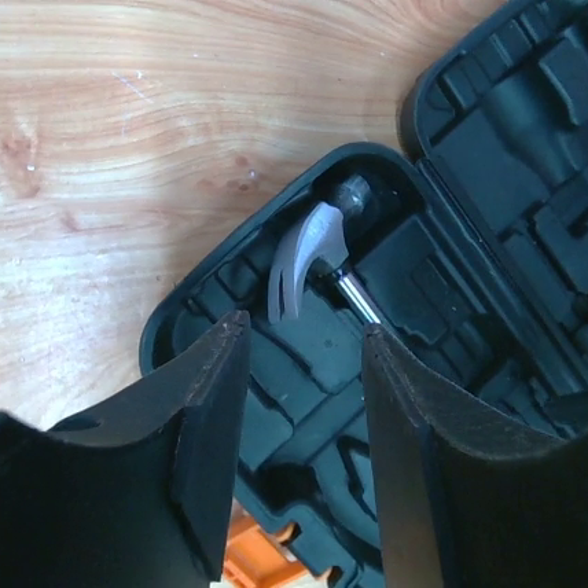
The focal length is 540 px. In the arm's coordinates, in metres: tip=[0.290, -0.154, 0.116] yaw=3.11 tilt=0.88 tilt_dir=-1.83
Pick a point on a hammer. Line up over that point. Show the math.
Hammer: at (315, 245)
Going straight down, the gripper lands at: (260, 304)
Gap right in the picture ≈ 0.020 m
Gap up in the picture ≈ 0.024 m
Picture right, in the arm's axes = (cos(yaw), sin(yaw)) = (cos(3.11), sin(3.11)) = (-1.000, 0.032)
Picture up, in the arm's axes = (-sin(yaw), cos(yaw)) = (-0.032, -1.000)
Move = gap right · picture right + gap up · picture up = 0.020 · (-1.000, 0.032) + 0.024 · (-0.032, -1.000) = (-0.021, -0.023) m
Goal = tip + move = (0.290, -0.154) + (-0.021, -0.023) = (0.269, -0.177) m
Distance to move = √((-0.021)² + (-0.023)²) = 0.031 m
Lined up before the move (within 0.02 m)? 0.031 ≥ 0.02, so no
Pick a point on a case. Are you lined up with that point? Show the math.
Case: at (547, 250)
Going straight down, the gripper lands at: (260, 304)
Gap right in the picture ≈ 0.142 m
Gap up in the picture ≈ 0.025 m
Picture right, in the arm's axes = (cos(yaw), sin(yaw)) = (cos(3.11), sin(3.11)) = (-1.000, 0.032)
Picture up, in the arm's axes = (-sin(yaw), cos(yaw)) = (-0.032, -1.000)
Move = gap right · picture right + gap up · picture up = 0.142 · (-1.000, 0.032) + 0.025 · (-0.032, -1.000) = (-0.143, -0.020) m
Goal = tip + move = (0.290, -0.154) + (-0.143, -0.020) = (0.147, -0.174) m
Distance to move = √((-0.143)² + (-0.020)²) = 0.144 m
Lined up (within 0.02 m)? 0.144 ≥ 0.02, so no
